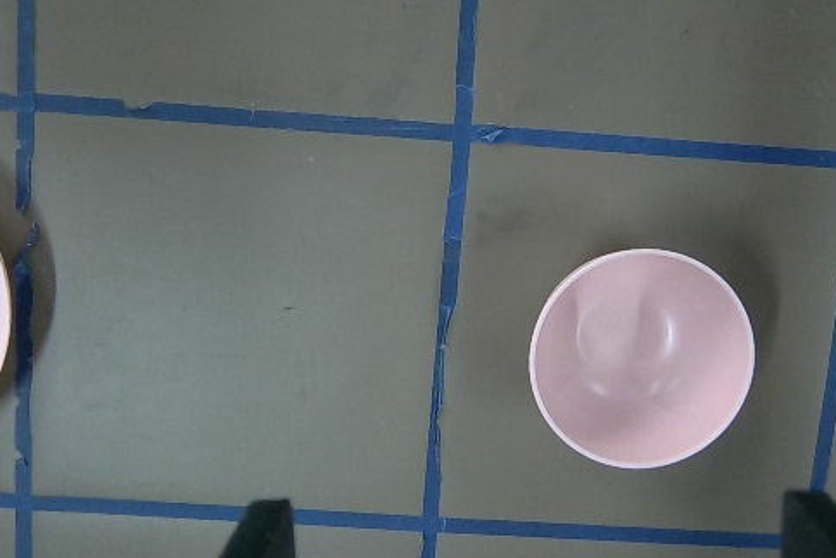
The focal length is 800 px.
Measured along the approach axis, the fingertips are short of the bowl near [645, 336] by 312 mm.
Aligning the TCP with the bowl near [645, 336] requires a shift to the right.
